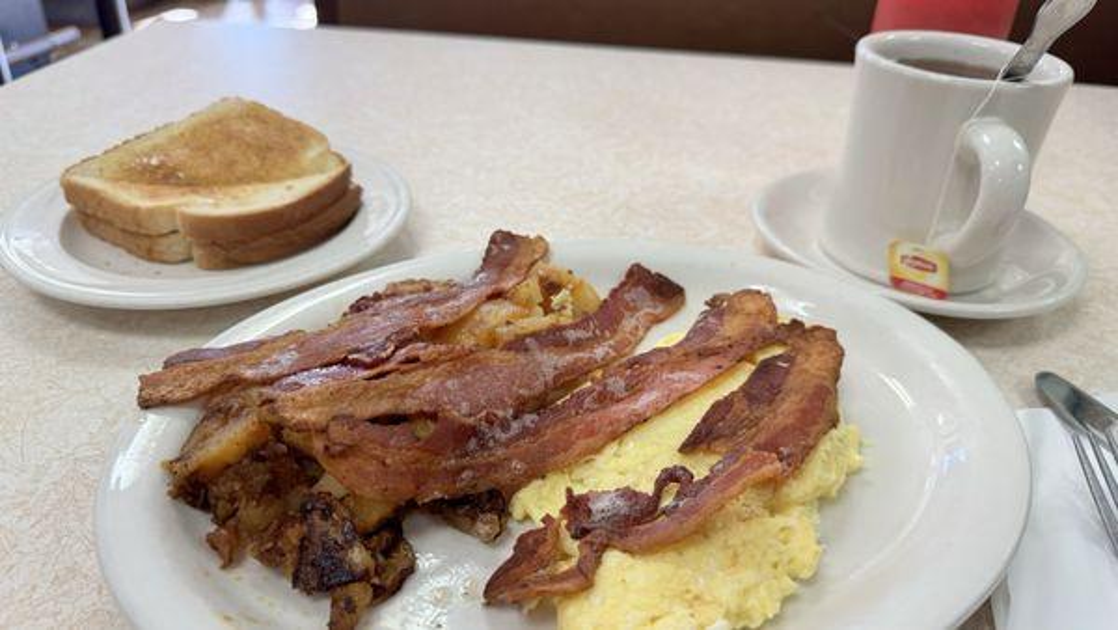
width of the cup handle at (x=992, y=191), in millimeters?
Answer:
29 mm.
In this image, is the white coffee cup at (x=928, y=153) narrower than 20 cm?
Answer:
Yes.
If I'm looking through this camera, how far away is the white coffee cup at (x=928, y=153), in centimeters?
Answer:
45 cm.
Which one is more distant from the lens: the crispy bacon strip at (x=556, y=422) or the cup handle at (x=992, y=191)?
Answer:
The cup handle.
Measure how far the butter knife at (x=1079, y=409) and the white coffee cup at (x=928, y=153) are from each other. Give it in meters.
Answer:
0.12 m.
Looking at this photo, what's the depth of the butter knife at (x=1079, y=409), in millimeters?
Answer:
383 mm.
